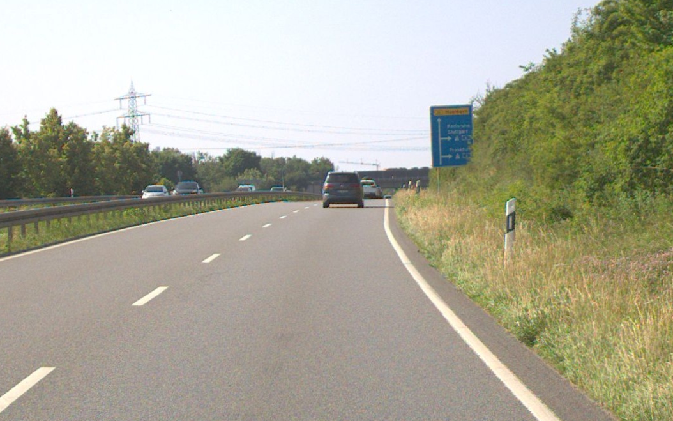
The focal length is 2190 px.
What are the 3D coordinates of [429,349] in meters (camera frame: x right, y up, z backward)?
(0.81, -1.21, -19.13)

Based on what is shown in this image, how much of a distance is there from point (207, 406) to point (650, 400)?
296cm

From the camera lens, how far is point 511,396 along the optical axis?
606 inches

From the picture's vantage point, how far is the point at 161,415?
14.0 meters

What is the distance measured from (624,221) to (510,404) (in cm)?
2373

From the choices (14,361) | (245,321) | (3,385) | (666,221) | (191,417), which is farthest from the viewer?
(666,221)

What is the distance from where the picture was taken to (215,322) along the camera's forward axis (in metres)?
22.6

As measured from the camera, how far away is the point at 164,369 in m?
17.2

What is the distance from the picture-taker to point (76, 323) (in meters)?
22.2

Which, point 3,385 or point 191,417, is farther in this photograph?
point 3,385

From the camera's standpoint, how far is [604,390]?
1542 centimetres

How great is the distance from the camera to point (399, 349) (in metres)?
19.1

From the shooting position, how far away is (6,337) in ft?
66.6

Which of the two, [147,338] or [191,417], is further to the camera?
[147,338]

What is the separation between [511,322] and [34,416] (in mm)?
9832

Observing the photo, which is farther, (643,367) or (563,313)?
(563,313)

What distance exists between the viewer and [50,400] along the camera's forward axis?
14850mm

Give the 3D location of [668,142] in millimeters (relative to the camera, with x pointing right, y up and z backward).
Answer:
(5631, 1143, -37169)

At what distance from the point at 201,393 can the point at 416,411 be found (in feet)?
5.82

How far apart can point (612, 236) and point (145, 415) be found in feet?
74.0

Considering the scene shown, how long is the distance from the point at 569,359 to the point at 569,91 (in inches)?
1865

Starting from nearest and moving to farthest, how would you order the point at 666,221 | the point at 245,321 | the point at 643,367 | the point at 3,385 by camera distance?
the point at 643,367, the point at 3,385, the point at 245,321, the point at 666,221

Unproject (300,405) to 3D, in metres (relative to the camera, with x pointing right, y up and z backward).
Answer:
(-0.24, -1.30, -14.60)
